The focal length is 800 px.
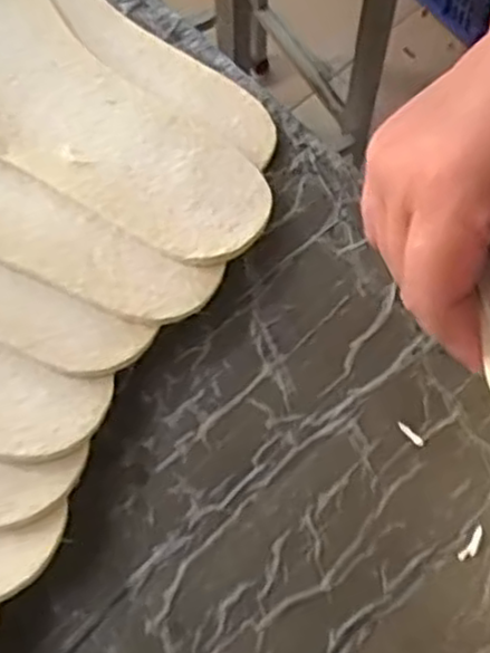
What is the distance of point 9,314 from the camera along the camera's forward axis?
0.337 metres

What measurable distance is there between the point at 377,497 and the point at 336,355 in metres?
0.064

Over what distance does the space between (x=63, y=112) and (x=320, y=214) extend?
0.412ft

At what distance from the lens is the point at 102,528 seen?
0.334 metres

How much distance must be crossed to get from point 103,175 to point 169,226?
0.039 metres

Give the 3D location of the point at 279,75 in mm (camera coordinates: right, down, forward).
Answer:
(61, -419, 1346)

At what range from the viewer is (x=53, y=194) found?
0.362m

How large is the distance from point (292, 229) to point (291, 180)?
1.04 inches

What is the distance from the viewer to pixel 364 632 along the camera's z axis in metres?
0.310

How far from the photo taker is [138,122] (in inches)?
14.79

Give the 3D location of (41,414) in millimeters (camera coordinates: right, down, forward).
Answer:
(-77, 34, 321)

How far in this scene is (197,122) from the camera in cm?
38.0

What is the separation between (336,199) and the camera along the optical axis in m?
0.376

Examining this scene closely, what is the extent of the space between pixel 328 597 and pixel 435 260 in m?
0.147

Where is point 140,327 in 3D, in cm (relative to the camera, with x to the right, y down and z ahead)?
(-4.2, 0.1, 33.9)

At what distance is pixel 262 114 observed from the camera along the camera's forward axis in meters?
0.391

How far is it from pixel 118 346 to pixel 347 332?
0.324 ft

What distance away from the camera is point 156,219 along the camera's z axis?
0.352 meters
